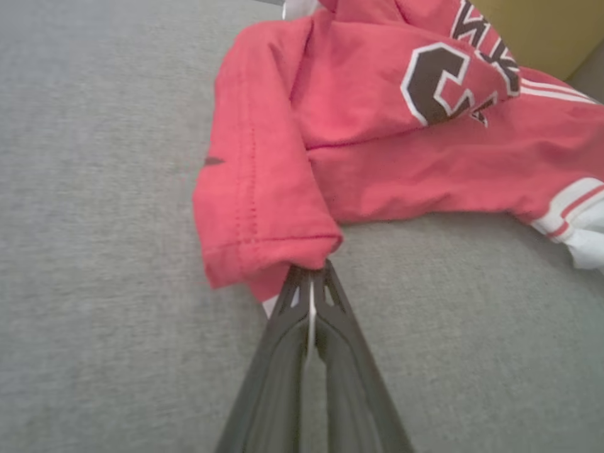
Comparing the point at x=357, y=129 with the point at x=431, y=377, the nearer to the camera is the point at x=431, y=377.
Comparing the point at x=559, y=126 with the point at x=562, y=363, the nearer to the camera is the point at x=562, y=363.
The real-world distance between the point at x=361, y=106 and the point at x=431, y=377 is approximately 11.9 cm.
The point at x=528, y=306 appears at a camera distance of 14.7 cm.
Measured in 3D, the distance from the point at x=559, y=126 to the point at x=566, y=360 is 15.4 cm.
